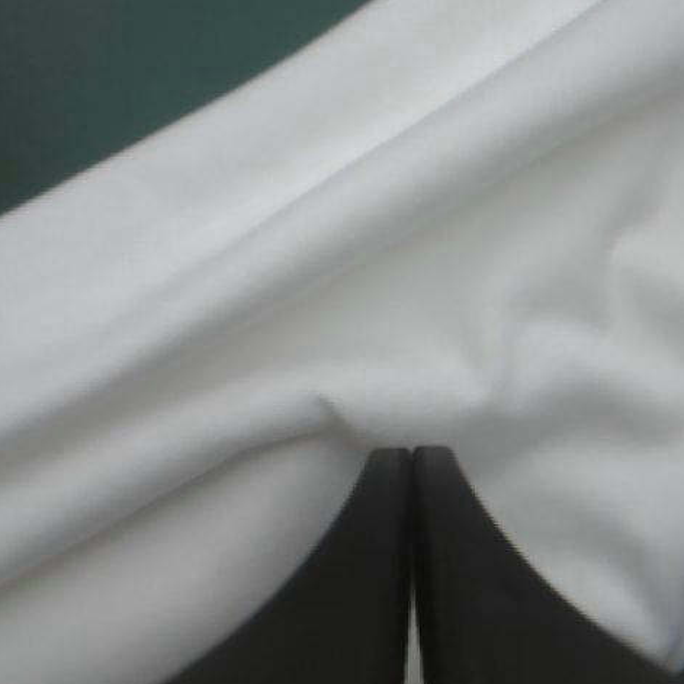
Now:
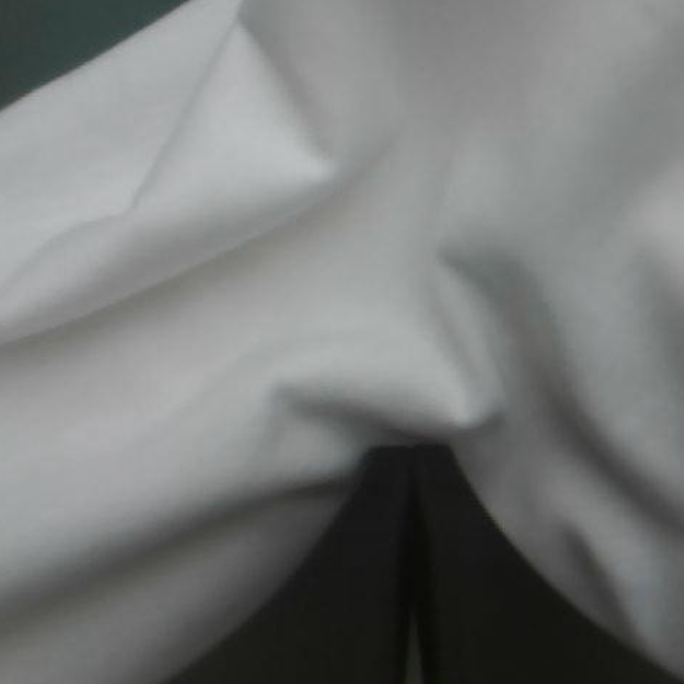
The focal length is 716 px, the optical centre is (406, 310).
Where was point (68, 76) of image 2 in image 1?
[156, 144]
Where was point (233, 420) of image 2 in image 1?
[279, 398]
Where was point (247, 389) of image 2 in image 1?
[290, 375]
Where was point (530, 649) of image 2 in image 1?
on the gripper
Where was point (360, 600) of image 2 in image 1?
on the gripper
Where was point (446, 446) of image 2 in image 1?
moved
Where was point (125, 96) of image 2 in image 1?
[198, 159]
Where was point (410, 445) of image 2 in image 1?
moved
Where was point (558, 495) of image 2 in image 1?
[531, 460]
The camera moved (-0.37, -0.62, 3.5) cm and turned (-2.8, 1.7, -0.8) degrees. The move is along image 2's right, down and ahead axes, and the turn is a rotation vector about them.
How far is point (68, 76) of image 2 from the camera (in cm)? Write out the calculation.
Match in image 1: (156, 144)
Lens distortion: small
Corrected for the turn = (156, 144) rotated by (2.8, -1.7, 0.8) degrees = (131, 101)
Disparity in x = 131 - 68 = 63 px
Pixels from centre = 131 - 406 = -275 px
Depth = (focal length * move right - pixels from centre * move ahead) / disparity = (716 * (-0.37) - (-275) * 3.5) / 63 = (-264.92 - (-962.5)) / 63 = 697.58 / 63 = 11.1 cm
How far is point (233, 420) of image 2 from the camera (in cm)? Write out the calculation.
Match in image 1: (279, 398)
Lens distortion: small
Corrected for the turn = (279, 398) rotated by (2.8, -1.7, 0.8) degrees = (257, 361)
Disparity in y = 361 - 420 = -59 px
Pixels from centre = 361 - 310 = 51 px
Depth = (focal length * move down - pixels from centre * move ahead) / disparity = (716 * (-0.62) - 51 * 3.5) / (-59) = (-443.92 - 178.5) / (-59) = -622.42 / (-59) = 10.5 cm
